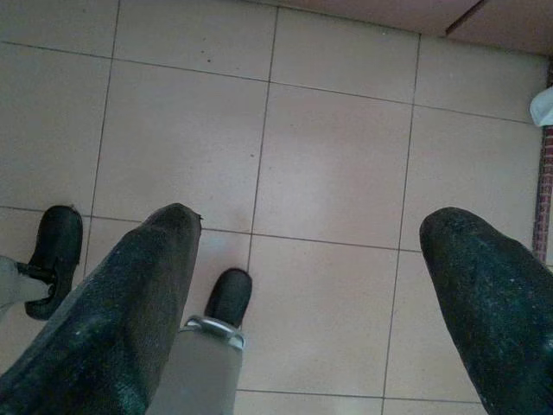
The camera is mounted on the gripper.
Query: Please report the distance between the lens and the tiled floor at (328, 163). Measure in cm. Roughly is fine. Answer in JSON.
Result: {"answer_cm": 69}
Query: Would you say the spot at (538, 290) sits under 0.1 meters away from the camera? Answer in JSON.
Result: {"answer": true}
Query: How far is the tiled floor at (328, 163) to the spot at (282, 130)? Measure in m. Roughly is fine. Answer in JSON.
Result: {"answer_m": 0.11}
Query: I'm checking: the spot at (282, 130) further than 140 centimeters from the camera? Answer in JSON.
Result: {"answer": false}
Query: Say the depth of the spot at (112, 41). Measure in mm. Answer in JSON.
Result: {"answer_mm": 637}
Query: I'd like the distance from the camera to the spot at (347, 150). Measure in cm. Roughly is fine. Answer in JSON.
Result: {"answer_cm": 69}
